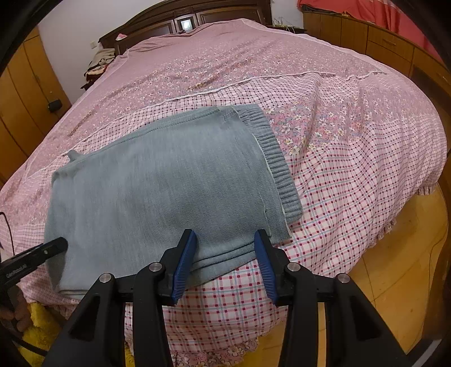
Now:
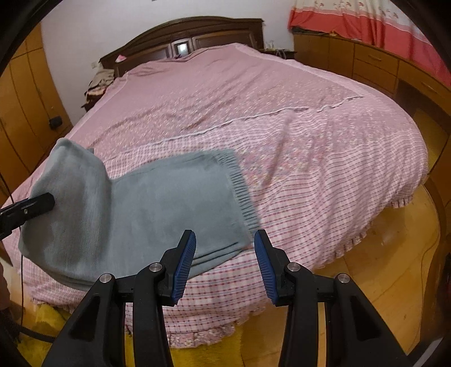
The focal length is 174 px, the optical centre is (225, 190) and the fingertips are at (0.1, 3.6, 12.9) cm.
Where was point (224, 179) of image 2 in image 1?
[250, 142]
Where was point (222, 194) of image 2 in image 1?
[248, 165]
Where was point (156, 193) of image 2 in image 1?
[153, 164]
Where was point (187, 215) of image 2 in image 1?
[198, 197]
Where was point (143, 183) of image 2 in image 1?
[135, 152]
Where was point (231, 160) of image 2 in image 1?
[258, 117]
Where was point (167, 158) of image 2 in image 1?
[168, 117]
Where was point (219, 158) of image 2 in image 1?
[240, 114]
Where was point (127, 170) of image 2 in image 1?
[120, 137]
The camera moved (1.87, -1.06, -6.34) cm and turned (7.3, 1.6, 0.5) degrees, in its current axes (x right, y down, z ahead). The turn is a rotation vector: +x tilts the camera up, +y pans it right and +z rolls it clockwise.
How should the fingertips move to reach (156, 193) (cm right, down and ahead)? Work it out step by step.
In image 1: (153, 164)
Lens distortion: small
With the camera's turn undone = (153, 164) rotated by (-7.3, -1.6, -0.5) degrees = (148, 187)
Disparity in x = 148 - 156 = -8 px, too small to triangulate
Depth by eye ~ 21.4 cm
Right of the camera ~ -9.0 cm
Down from the camera ~ 0.4 cm
From the fingertips = (right, down, depth) - fingertips = (-9.0, 0.4, 21.4) - (0.1, 3.6, 12.9) = (-9.1, -3.2, 8.5) cm
Is that point where the fingertips would close? no
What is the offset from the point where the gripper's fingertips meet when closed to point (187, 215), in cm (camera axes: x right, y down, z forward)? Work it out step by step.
In image 1: (198, 197)
Lens distortion: small
With the camera's turn undone = (198, 197) rotated by (-7.3, -1.6, -0.5) degrees = (193, 220)
Disparity in x = 193 - 187 = 6 px, too small to triangulate
Depth by eye ~ 19.0 cm
Right of the camera ~ -4.3 cm
Down from the camera ~ 2.8 cm
From the fingertips = (right, down, depth) - fingertips = (-4.3, 2.8, 19.0) - (0.1, 3.6, 12.9) = (-4.4, -0.8, 6.1) cm
Is that point where the fingertips would close? no
